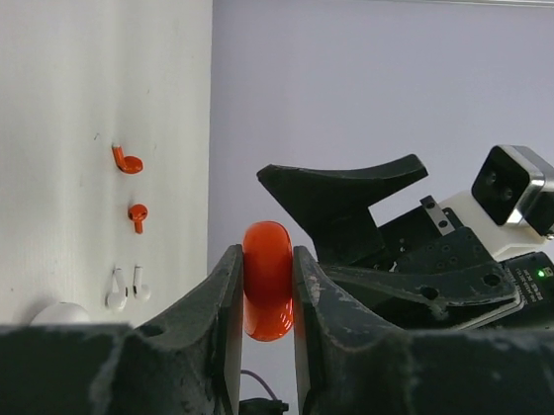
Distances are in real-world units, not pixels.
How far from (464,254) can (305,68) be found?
2.180 ft

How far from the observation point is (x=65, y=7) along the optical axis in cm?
21.0

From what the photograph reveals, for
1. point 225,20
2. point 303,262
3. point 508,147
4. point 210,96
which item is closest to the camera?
point 303,262

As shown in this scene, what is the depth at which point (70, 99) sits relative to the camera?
0.220 meters

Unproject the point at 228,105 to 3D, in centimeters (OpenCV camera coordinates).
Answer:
(-10.4, -21.7, 81.5)

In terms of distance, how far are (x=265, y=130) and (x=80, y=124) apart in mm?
607

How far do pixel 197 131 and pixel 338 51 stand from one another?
37.7 cm

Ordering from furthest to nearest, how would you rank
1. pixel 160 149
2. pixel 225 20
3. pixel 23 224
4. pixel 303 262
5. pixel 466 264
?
1. pixel 225 20
2. pixel 160 149
3. pixel 466 264
4. pixel 23 224
5. pixel 303 262

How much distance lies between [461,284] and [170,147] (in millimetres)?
357

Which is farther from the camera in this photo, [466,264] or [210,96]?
[210,96]

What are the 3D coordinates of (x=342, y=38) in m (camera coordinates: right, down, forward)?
(0.138, -0.356, 0.803)

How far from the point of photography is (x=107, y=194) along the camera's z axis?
0.277 metres

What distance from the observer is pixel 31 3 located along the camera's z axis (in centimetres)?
17.9

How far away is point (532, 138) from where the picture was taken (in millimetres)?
826

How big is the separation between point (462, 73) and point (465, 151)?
165 millimetres

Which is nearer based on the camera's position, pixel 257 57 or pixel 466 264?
pixel 466 264

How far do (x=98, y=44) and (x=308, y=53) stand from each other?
62.3cm

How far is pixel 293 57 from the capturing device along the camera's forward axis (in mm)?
808

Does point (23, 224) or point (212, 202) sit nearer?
point (23, 224)

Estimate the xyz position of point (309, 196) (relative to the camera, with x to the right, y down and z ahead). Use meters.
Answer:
(0.023, -0.008, 0.272)

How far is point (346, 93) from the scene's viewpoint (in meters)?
0.815

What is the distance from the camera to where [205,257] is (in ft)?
2.509

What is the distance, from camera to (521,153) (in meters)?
0.242
